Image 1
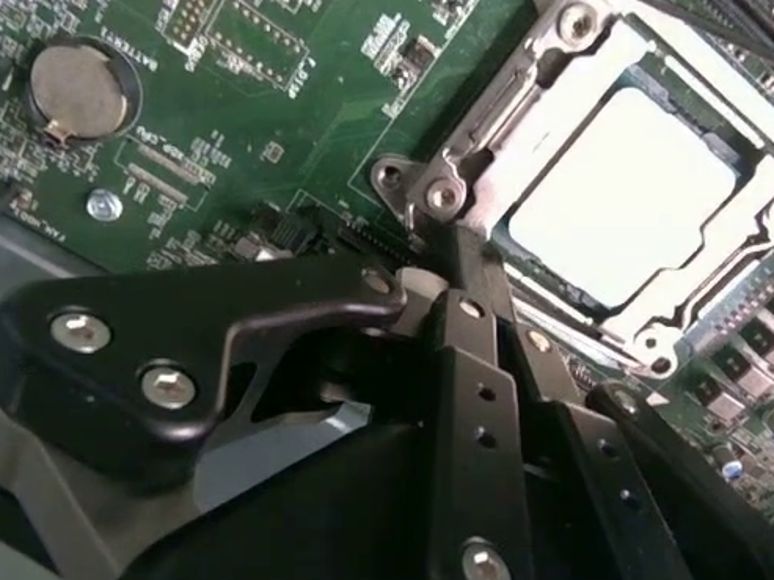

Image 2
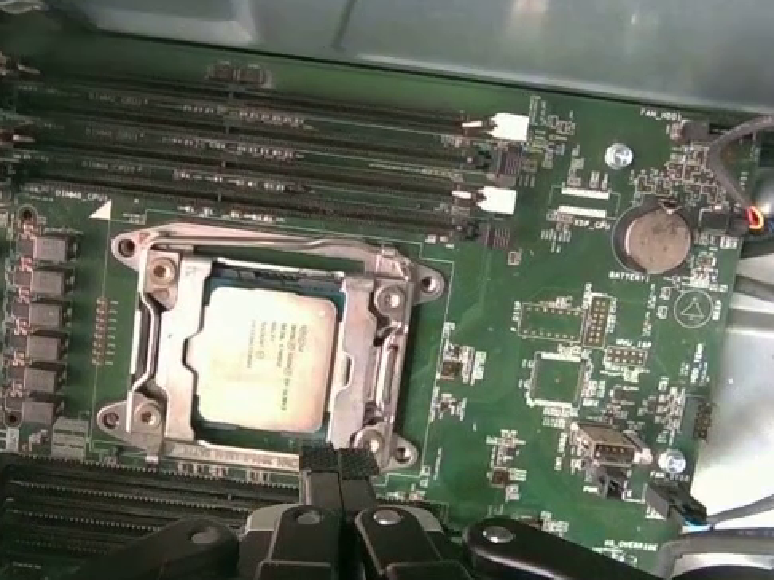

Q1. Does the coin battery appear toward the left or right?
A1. Right.

